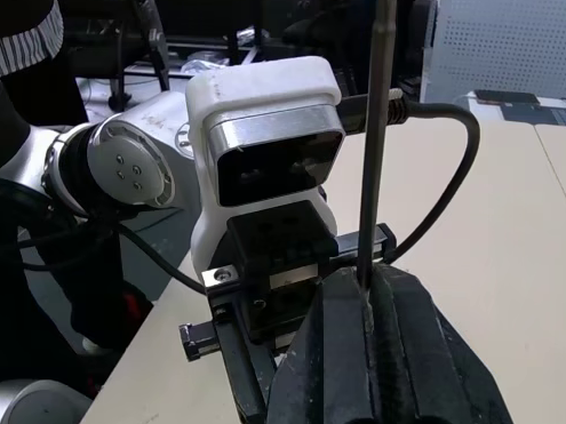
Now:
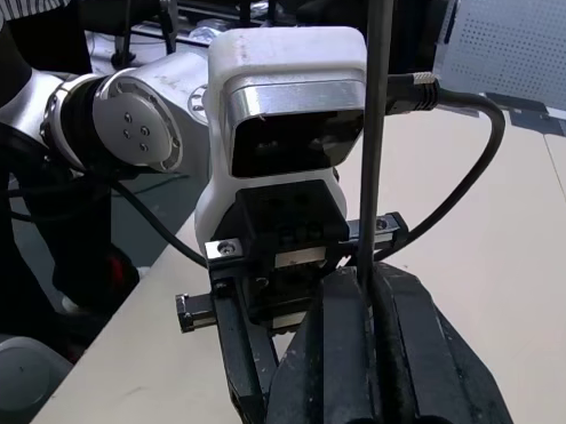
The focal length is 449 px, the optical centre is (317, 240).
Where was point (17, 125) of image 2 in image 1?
[20, 179]
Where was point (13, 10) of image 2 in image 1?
[2, 68]
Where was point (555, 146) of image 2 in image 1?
[547, 136]
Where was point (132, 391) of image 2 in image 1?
[147, 423]
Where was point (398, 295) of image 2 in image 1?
on the gripper
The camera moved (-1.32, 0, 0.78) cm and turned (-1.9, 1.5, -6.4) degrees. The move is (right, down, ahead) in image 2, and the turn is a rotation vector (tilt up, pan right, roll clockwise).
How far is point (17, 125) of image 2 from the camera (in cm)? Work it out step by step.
Same point in image 1: (20, 179)
Lens distortion: small
Corrected for the turn = (20, 179) rotated by (1.9, -1.5, 6.4) degrees = (11, 128)
Disparity in x = 11 − 17 = -6 px, too small to triangulate
Estimated depth ≈ 28.0 cm
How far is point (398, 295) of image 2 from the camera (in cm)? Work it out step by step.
Same point in image 1: it moves with the camera, so can't triangulate
Estimated depth ≈ 7.7 cm
